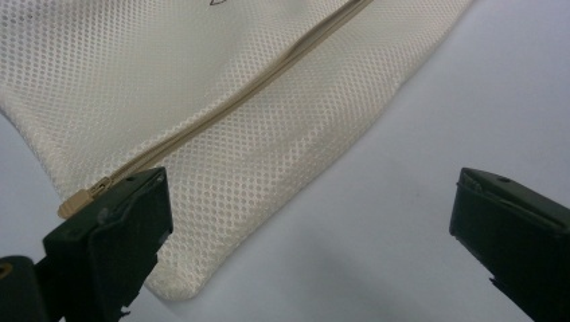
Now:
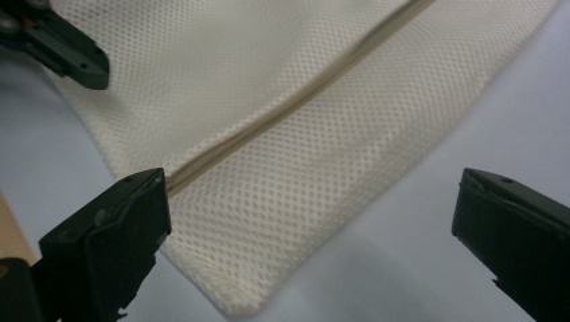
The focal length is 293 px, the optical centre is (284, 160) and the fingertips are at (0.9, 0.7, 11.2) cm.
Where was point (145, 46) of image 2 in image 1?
[85, 50]
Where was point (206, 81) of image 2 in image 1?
[147, 86]
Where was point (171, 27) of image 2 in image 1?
[111, 32]
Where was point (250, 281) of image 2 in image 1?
[188, 268]
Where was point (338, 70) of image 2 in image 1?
[272, 73]
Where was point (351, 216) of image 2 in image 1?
[281, 204]
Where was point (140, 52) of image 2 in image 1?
[79, 56]
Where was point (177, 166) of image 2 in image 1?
[117, 167]
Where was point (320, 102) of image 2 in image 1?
[255, 103]
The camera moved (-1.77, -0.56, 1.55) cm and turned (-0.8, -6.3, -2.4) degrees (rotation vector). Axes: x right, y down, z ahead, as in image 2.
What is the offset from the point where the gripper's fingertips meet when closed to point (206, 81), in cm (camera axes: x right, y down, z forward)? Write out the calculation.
In image 1: (147, 86)
Lens distortion: small
With the camera's turn undone = (147, 86) rotated by (0.8, 6.3, 2.4) degrees = (187, 80)
Disparity in x = 187 - 206 = -19 px
Pixels from centre = 187 - 284 = -97 px
Depth = (focal length * move right - pixels from centre * move ahead) / disparity = (293 * (-1.77) - (-97) * 1.55) / (-19) = (-518.61 - (-150.35)) / (-19) = -368.26 / (-19) = 19.4 cm
Right of the camera = (x - centre x) * depth / focal length = (206 - 284) * 19.4 / 293 = -5.2 cm
Down from the camera = (y - centre y) * depth / focal length = (81 - 160) * 19.4 / 293 = -5.2 cm
Offset = (right, down, depth) - fingertips = (-5.2, -5.2, 19.4) - (0.9, 0.7, 11.2) = (-6.1, -5.9, 8.2) cm
Would closing now pinch that exact spot? no
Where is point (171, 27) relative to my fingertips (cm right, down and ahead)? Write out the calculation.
In image 1: (111, 32)
Lens distortion: small
With the camera's turn undone = (111, 32) rotated by (0.8, 6.3, 2.4) degrees = (156, 28)
Disparity in x = 156 - 171 = -15 px
Pixels from centre = 156 - 284 = -128 px
Depth = (focal length * move right - pixels from centre * move ahead) / disparity = (293 * (-1.77) - (-128) * 1.55) / (-15) = (-518.61 - (-198.4)) / (-15) = -320.21 / (-15) = 21.3 cm
Right of the camera = (x - centre x) * depth / focal length = (171 - 284) * 21.3 / 293 = -8.2 cm
Down from the camera = (y - centre y) * depth / focal length = (27 - 160) * 21.3 / 293 = -9.7 cm
Offset = (right, down, depth) - fingertips = (-8.2, -9.7, 21.3) - (0.9, 0.7, 11.2) = (-9.1, -10.4, 10.1) cm
Would closing now pinch that exact spot? no
